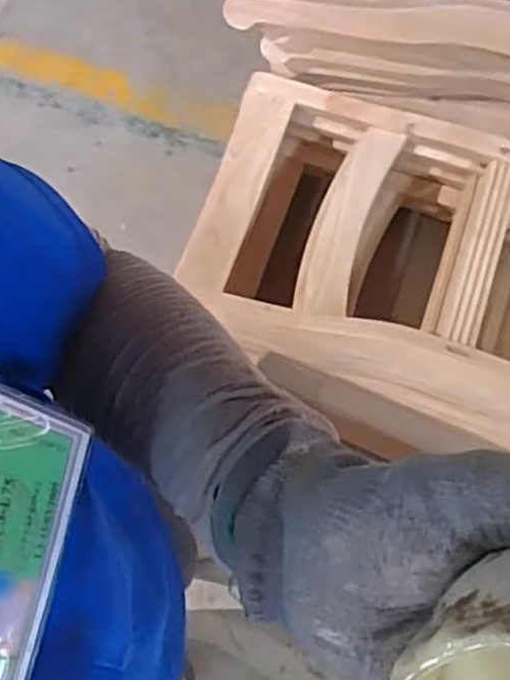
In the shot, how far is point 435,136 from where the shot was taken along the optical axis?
43.90 inches

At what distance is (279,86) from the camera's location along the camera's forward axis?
119.0 cm

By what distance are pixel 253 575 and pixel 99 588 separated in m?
0.080

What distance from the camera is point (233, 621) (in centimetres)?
128.6

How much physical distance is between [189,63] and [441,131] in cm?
76.5

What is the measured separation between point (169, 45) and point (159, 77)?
75mm

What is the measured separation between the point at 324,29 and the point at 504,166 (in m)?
0.346

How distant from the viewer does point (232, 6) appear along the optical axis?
1.039 meters

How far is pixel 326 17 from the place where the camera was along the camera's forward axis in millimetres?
995

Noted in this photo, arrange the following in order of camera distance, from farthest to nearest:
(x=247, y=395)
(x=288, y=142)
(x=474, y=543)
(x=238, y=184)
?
(x=288, y=142), (x=238, y=184), (x=247, y=395), (x=474, y=543)

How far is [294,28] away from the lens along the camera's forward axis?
1.036 meters

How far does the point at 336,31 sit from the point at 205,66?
2.332 ft

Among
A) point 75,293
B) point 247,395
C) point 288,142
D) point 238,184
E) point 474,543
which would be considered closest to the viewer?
point 474,543

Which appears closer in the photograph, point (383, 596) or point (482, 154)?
point (383, 596)

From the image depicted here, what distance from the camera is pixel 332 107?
3.829 feet

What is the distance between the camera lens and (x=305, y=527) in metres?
0.214

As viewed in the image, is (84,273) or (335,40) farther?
(335,40)

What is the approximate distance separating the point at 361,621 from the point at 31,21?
1.841 m

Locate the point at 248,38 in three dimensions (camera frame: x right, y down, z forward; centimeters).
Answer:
(-1.2, -63.9, 161.4)

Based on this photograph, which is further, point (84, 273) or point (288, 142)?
point (288, 142)

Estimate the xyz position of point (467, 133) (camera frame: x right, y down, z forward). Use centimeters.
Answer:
(31.0, -30.0, 109.9)

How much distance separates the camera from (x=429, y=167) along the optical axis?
3.917 ft

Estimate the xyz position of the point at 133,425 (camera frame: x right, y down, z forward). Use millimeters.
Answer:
(-48, 35, 299)
